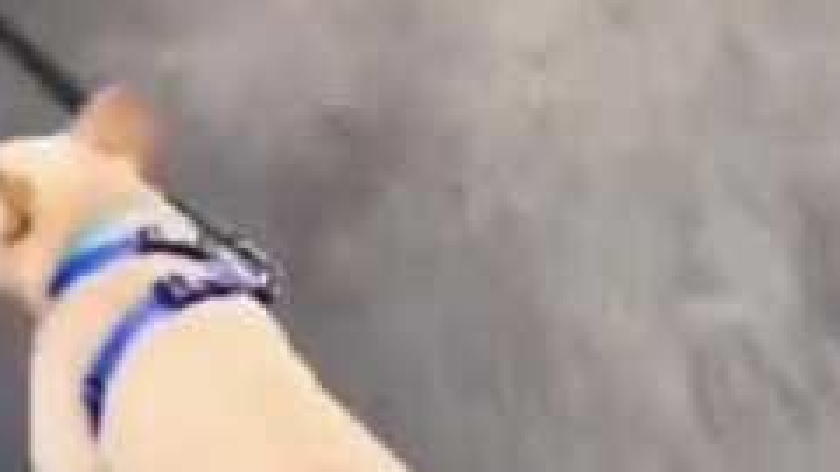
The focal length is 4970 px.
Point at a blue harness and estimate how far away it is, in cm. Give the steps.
Location: (162, 295)
Edges: (54, 302), (253, 246)
Span in the image = √((253 - 54)² + (302 - 246)²) = 207 px
Actual span ≈ 13.8 cm
Depth = focal length × actual span / span in the image = 4970 × 13.8 / 207 = 331.3 cm
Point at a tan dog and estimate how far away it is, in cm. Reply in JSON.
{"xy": [222, 459], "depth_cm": 316.8}
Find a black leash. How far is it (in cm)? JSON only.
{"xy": [57, 78], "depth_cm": 367.0}
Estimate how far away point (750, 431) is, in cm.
355.0
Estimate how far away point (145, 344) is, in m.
3.248
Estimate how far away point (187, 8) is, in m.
4.020
